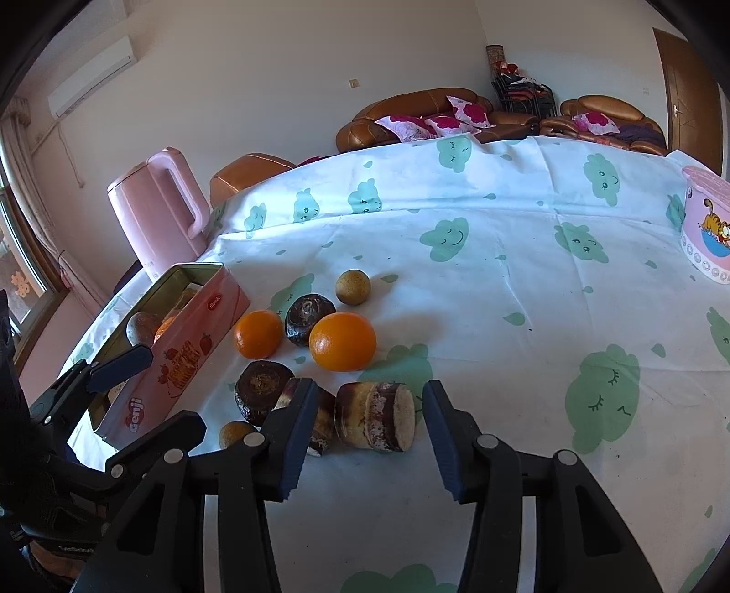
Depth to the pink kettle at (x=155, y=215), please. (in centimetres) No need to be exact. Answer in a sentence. The depth of the pink kettle at (x=155, y=215) is 34 cm.
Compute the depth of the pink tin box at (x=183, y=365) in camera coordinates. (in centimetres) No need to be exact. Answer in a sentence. The range from the camera to the pink tin box at (x=183, y=365) is 20 cm.
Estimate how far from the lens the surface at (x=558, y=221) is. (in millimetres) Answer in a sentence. The surface at (x=558, y=221) sits 212 mm from the camera.
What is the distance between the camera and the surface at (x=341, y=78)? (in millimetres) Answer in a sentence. In camera coordinates, the surface at (x=341, y=78) has a depth of 1885 mm.
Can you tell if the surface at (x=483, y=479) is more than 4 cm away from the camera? yes
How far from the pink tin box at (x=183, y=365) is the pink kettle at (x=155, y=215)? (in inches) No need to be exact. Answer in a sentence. In the real scene, the pink kettle at (x=155, y=215) and the pink tin box at (x=183, y=365) are separated by 13 in, point to point.
